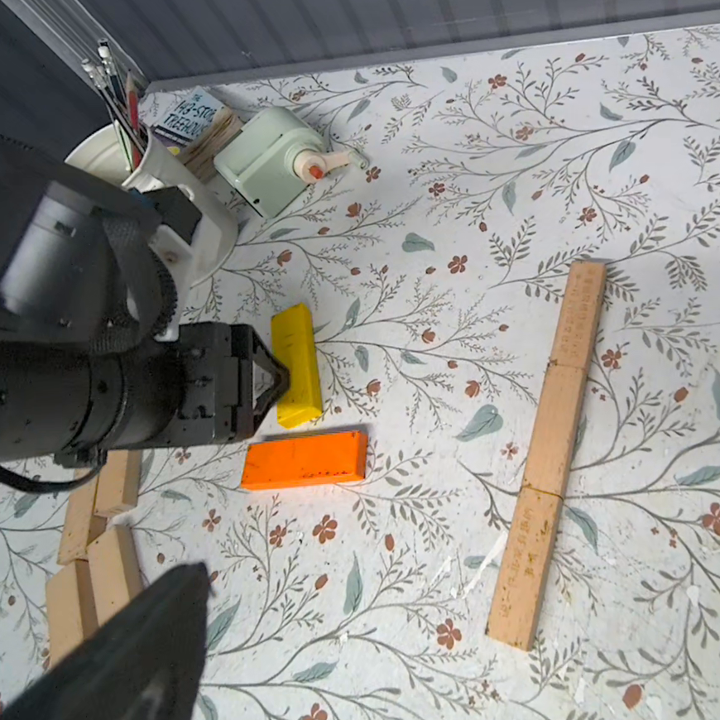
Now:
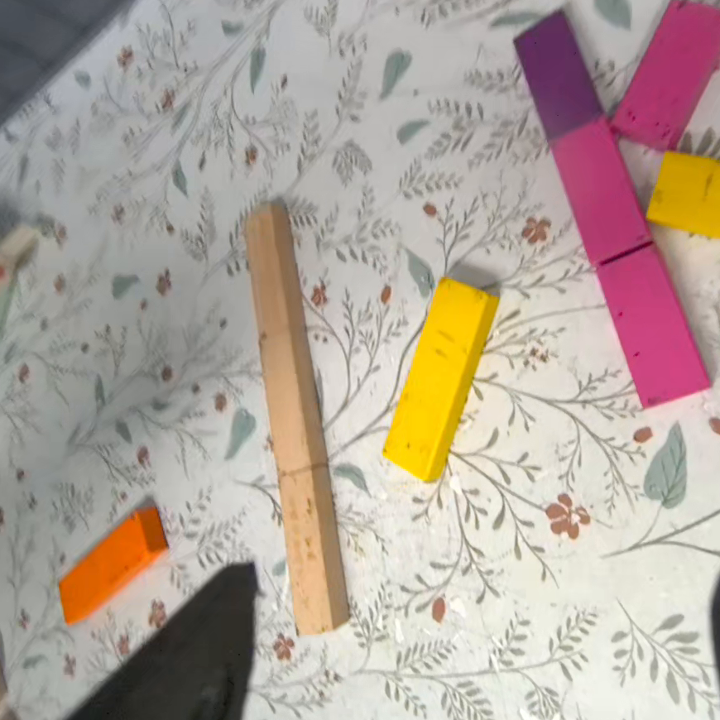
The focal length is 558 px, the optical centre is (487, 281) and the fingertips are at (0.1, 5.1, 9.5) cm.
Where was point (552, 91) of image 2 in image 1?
out of view
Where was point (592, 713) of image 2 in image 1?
out of view
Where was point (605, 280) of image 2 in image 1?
out of view
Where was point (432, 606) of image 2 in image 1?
[626, 688]
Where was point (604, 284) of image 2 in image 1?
out of view
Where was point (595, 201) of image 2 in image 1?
out of view
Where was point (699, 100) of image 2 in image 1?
out of view
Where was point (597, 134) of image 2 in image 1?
out of view
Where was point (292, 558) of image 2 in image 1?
[508, 563]
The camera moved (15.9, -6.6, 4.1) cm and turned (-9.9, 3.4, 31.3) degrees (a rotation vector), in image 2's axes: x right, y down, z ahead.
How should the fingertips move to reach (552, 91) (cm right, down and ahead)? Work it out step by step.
Same point in image 1: out of view, so can't triangulate
Depth ≈ 27.2 cm
Right of the camera ≈ 3.2 cm
Down from the camera ≈ -8.6 cm
Offset = (right, down, depth) - fingertips = (3.2, -8.6, 27.2) - (0.1, 5.1, 9.5) = (3.1, -13.7, 17.7) cm
If I closed now, would that point be between the fingertips? no
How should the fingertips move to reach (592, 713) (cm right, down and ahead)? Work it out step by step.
Same point in image 1: out of view, so can't triangulate
Depth ≈ 23.7 cm
Right of the camera ≈ 4.5 cm
Down from the camera ≈ 17.2 cm
Offset = (right, down, depth) - fingertips = (4.5, 17.2, 23.7) - (0.1, 5.1, 9.5) = (4.4, 12.1, 14.2) cm
If I closed now, would that point be between the fingertips? no
